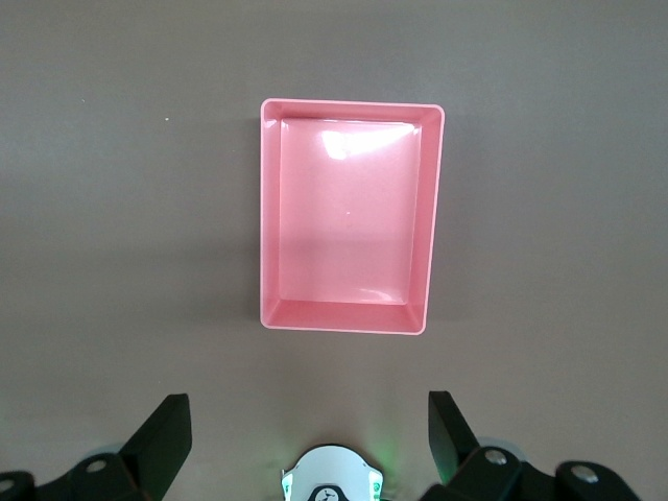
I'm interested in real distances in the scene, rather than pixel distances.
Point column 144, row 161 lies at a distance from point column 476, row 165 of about 52.7 cm.
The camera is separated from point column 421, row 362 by 70.5 cm.
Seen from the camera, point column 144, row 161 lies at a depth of 64.3 cm.
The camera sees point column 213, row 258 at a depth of 67.4 cm.
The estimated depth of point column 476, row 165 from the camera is 63.1 cm.
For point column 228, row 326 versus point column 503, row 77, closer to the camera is point column 503, row 77.
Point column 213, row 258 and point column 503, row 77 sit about 53.6 cm from each other.
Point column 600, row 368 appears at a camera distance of 69.9 cm.
